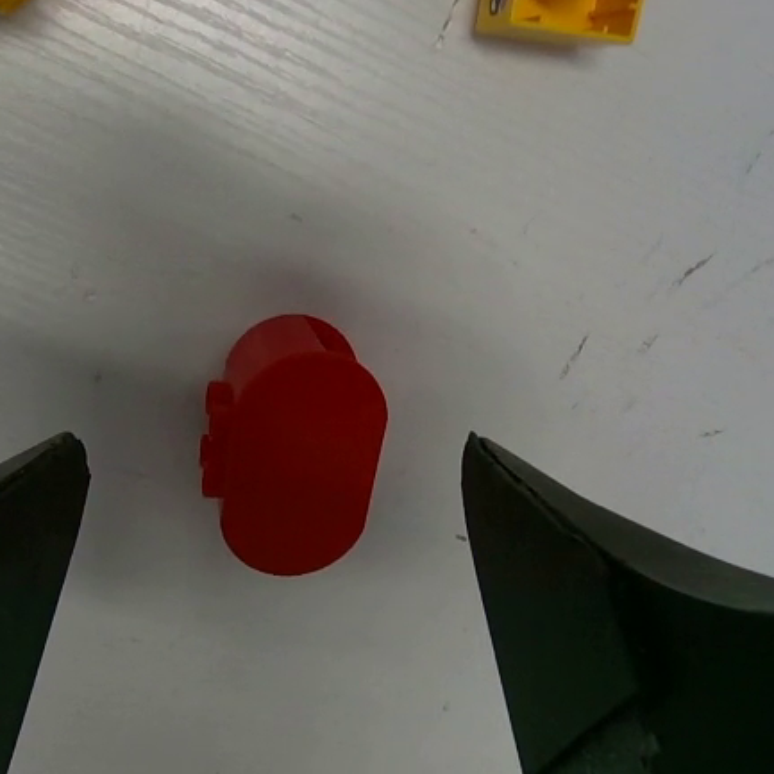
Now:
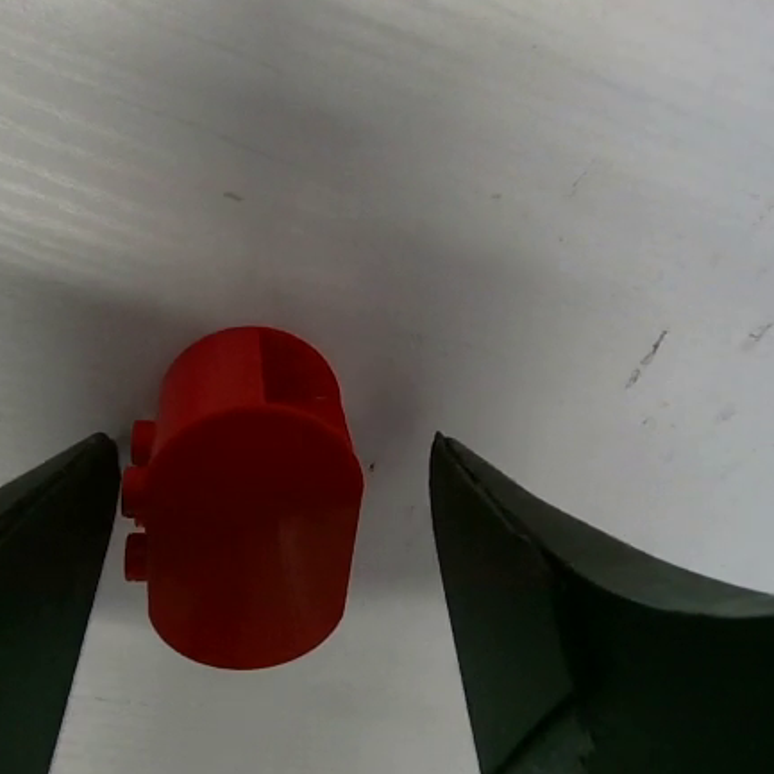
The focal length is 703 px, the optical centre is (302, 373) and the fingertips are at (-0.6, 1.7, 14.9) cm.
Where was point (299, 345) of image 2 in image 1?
[331, 331]
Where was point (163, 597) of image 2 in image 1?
[234, 511]
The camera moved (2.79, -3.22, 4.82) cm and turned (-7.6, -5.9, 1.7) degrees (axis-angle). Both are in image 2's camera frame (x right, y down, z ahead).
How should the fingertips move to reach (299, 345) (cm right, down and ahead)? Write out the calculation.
In image 1: (331, 331)
Lens distortion: small
With the camera's turn undone = (331, 331) rotated by (7.6, 5.9, -1.7) degrees = (403, 233)
Disparity in y = 233 - 345 = -112 px
Pixels from centre = 233 - 373 = -140 px
Depth = (focal length * move down - pixels from centre * move ahead) / disparity = (703 * (-3.22) - (-140) * 4.82) / (-112) = (-2263.66 - (-674.8)) / (-112) = -1588.86 / (-112) = 14.2 cm
Right of the camera = (x - centre x) * depth / focal length = (299 - 302) * 14.2 / 703 = -0.1 cm
Down from the camera = (y - centre y) * depth / focal length = (345 - 373) * 14.2 / 703 = -0.6 cm
From the fingertips = (right, down, depth) - fingertips = (-0.1, -0.6, 14.2) - (-0.6, 1.7, 14.9) = (0.5, -2.3, -0.7) cm
Is that point where the fingertips would close? no
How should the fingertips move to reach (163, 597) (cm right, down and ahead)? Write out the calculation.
In image 1: (234, 511)
Lens distortion: small
With the camera's turn undone = (234, 511) rotated by (7.6, 5.9, -1.7) degrees = (310, 416)
Disparity in y = 416 - 597 = -181 px
Pixels from centre = 416 - 373 = 43 px
Depth = (focal length * move down - pixels from centre * move ahead) / disparity = (703 * (-3.22) - 43 * 4.82) / (-181) = (-2263.66 - 207.26) / (-181) = -2470.92 / (-181) = 13.7 cm
Right of the camera = (x - centre x) * depth / focal length = (163 - 302) * 13.7 / 703 = -2.7 cm
Down from the camera = (y - centre y) * depth / focal length = (597 - 373) * 13.7 / 703 = 4.4 cm
From the fingertips = (right, down, depth) - fingertips = (-2.7, 4.4, 13.7) - (-0.6, 1.7, 14.9) = (-2.1, 2.7, -1.2) cm
Is that point where the fingertips would close? maybe
